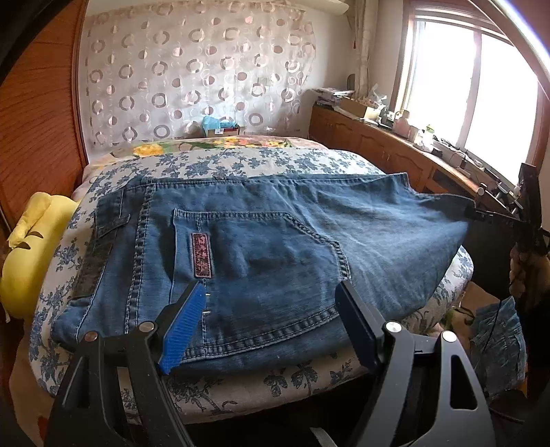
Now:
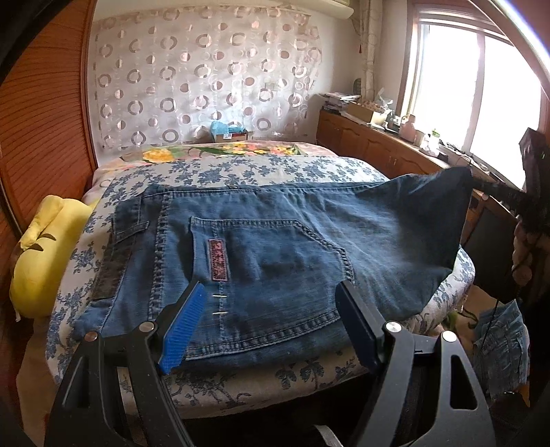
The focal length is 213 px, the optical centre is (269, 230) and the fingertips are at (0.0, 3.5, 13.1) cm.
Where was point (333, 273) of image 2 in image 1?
[326, 268]
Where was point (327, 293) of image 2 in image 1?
[320, 289]
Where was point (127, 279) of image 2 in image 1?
[106, 276]
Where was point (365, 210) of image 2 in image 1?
[361, 201]
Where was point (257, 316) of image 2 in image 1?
[244, 316]
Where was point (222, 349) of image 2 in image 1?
[204, 353]
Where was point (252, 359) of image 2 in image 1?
[238, 364]
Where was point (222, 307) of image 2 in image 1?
[205, 306]
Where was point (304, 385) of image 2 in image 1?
[296, 391]
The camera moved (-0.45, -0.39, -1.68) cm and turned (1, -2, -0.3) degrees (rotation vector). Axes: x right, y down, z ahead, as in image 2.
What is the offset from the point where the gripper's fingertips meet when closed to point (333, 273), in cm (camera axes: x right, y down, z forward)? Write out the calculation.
Match in image 1: (326, 268)
Lens distortion: small
Corrected for the turn = (326, 268) rotated by (-1, 2, 0.3) degrees = (334, 273)
Disparity in x = 334 - 333 = 1 px, too small to triangulate
Depth by eye ≈ 19.7 cm
Right of the camera ≈ 6.2 cm
Down from the camera ≈ 4.1 cm
Offset = (right, down, depth) - fingertips = (6.2, 4.1, 19.7) - (0.0, 3.5, 13.1) = (6.2, 0.6, 6.6) cm
Would the fingertips close on that exact spot? no
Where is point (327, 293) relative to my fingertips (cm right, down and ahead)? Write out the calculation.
Match in image 1: (320, 289)
Lens distortion: small
Corrected for the turn = (320, 289) rotated by (-1, 2, 0.3) degrees = (328, 294)
Disparity in x = 328 - 327 = 1 px, too small to triangulate
Depth by eye ≈ 18.0 cm
Right of the camera ≈ 5.2 cm
Down from the camera ≈ 5.6 cm
Offset = (right, down, depth) - fingertips = (5.2, 5.6, 18.0) - (0.0, 3.5, 13.1) = (5.2, 2.1, 4.9) cm
Would the fingertips close on that exact spot? no
